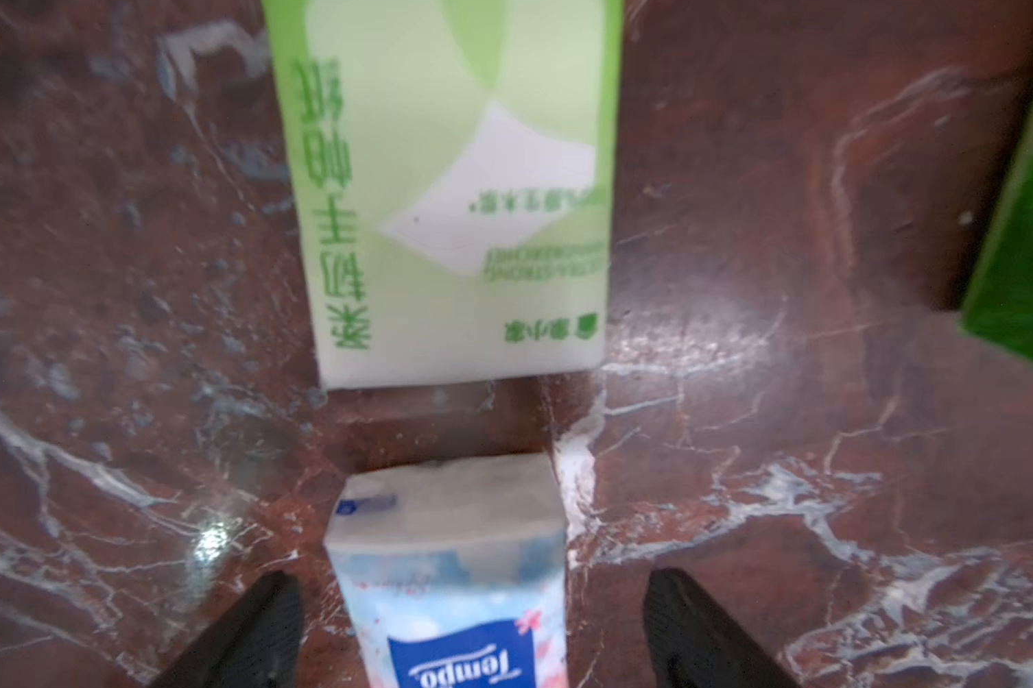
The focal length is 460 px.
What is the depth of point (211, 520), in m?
0.127
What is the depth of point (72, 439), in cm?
11.6
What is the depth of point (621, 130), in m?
0.092
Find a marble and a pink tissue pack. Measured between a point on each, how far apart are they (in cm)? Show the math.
Marble: pixel (29, 281), depth ≈ 10.1 cm
Pink tissue pack: pixel (451, 607), depth ≈ 10.4 cm
Gap across the image ≈ 11.5 cm
Depth gap = 10.4 - 10.1 = 0.3 cm
Total distance = sqrt(gap across the image^2 + depth gap^2) = sqrt(11.5^2 + 0.3^2) = 11.5 cm
